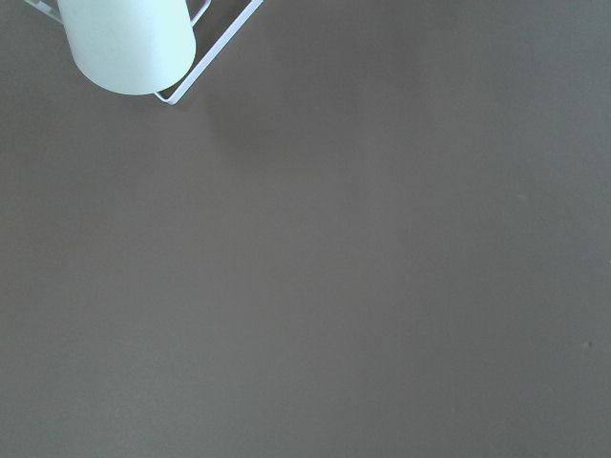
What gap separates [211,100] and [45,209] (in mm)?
149

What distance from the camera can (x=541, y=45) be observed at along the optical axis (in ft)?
1.08

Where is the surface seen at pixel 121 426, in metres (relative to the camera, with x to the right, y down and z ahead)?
(-0.142, 0.151, 0.342)

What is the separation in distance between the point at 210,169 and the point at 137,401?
0.19 metres

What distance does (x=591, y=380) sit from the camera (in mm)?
349

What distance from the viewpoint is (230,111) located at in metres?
0.33

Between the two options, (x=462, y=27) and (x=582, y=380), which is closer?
(x=462, y=27)

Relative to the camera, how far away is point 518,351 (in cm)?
34.9

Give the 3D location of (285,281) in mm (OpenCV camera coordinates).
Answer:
(-15, 38, 340)

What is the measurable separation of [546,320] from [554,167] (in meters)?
0.12

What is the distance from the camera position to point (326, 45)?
328 millimetres

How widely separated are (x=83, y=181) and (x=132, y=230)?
0.05m

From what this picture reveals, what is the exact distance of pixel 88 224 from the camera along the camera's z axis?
33.4cm

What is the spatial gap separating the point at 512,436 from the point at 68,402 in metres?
0.35

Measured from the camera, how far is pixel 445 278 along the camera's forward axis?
0.34m

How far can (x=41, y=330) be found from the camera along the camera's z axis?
33.8cm

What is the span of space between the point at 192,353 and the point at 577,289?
302mm

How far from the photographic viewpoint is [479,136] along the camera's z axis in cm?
33.6

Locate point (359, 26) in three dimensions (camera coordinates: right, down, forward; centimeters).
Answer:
(3.9, -15.2, 32.8)
